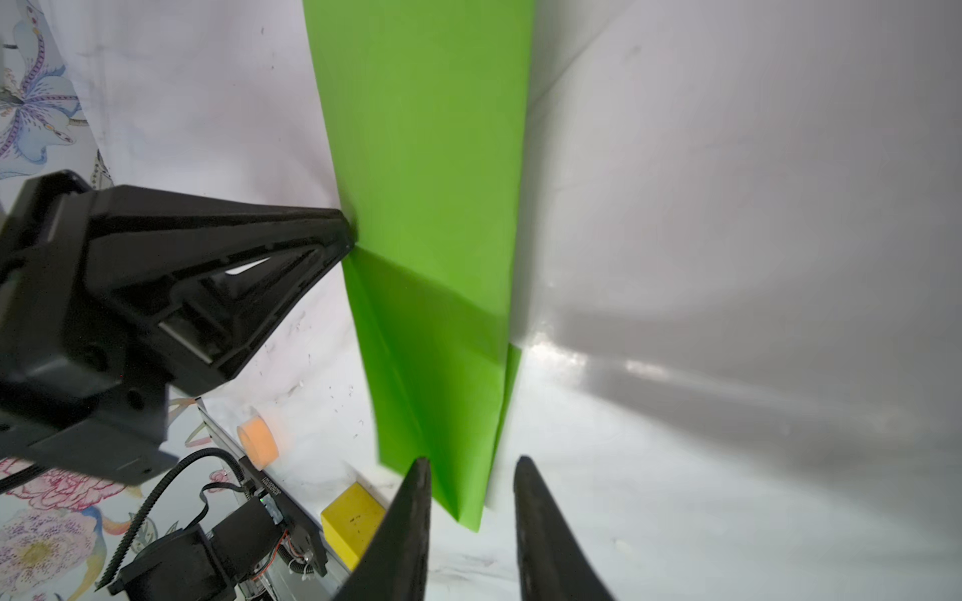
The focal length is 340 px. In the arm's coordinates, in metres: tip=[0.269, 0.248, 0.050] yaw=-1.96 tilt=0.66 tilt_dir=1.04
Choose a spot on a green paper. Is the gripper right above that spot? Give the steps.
Green paper: pixel (419, 65)
Where the gripper would land: (529, 399)
Gap right in the picture: about -0.040 m
Gap up in the picture: about 0.102 m
Picture right, in the arm's axes = (cos(yaw), sin(yaw)) = (cos(-1.96), sin(-1.96)) = (-0.379, -0.925)
Picture up, in the arm's axes = (-sin(yaw), cos(yaw)) = (0.925, -0.379)
Move = gap right * picture right + gap up * picture up = -0.040 * (-0.379, -0.925) + 0.102 * (0.925, -0.379) = (0.110, -0.002) m
Goal = tip + move = (0.269, 0.248) + (0.110, -0.002) = (0.379, 0.246) m
Distance to move = sqrt(0.110^2 + (-0.002)^2) = 0.110 m
Lined up (within 0.02 m)? 0.110 >= 0.02, so no
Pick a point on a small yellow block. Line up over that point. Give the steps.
Small yellow block: pixel (352, 516)
Where the gripper would land: (529, 399)
Gap right in the picture: about -0.114 m
Gap up in the picture: about -0.139 m
Picture right, in the arm's axes = (cos(yaw), sin(yaw)) = (cos(-1.96), sin(-1.96)) = (-0.379, -0.925)
Picture up, in the arm's axes = (-sin(yaw), cos(yaw)) = (0.925, -0.379)
Move = gap right * picture right + gap up * picture up = -0.114 * (-0.379, -0.925) + (-0.139) * (0.925, -0.379) = (-0.085, 0.158) m
Goal = tip + move = (0.269, 0.248) + (-0.085, 0.158) = (0.184, 0.406) m
Distance to move = sqrt((-0.085)^2 + 0.158^2) = 0.179 m
Lined up before the move (within 0.02 m)? 0.179 >= 0.02, so no
